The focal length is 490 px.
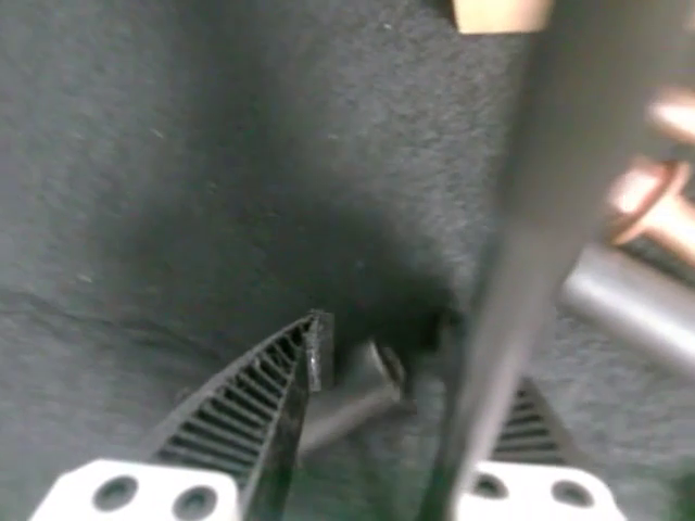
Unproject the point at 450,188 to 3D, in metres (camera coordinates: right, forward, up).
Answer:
(0.020, 0.109, 0.016)

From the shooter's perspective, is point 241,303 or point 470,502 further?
point 241,303

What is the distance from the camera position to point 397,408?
11.5cm

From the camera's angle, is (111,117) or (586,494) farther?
(111,117)

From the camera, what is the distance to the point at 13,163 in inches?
5.39

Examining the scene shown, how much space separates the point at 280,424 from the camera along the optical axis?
95mm

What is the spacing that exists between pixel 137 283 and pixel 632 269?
0.117m

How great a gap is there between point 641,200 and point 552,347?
0.035 metres

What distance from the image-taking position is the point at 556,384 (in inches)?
4.19

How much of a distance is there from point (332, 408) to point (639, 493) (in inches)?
2.70

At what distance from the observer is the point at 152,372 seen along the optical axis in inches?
5.14

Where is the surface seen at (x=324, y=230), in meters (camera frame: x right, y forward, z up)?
(-0.008, 0.116, 0.007)

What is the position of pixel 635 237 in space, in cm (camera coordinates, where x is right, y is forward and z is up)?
(5.7, 10.1, 0.5)

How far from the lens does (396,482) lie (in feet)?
0.382

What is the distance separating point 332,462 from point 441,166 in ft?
0.248

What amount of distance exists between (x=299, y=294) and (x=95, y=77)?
0.252ft

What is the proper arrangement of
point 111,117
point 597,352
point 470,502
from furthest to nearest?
point 111,117
point 597,352
point 470,502

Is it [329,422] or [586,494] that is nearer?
[586,494]

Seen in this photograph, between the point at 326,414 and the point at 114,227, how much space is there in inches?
2.91

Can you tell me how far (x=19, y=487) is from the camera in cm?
14.5

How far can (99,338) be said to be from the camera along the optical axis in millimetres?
134

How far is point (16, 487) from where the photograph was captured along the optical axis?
0.145 meters

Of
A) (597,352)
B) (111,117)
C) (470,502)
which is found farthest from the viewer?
(111,117)
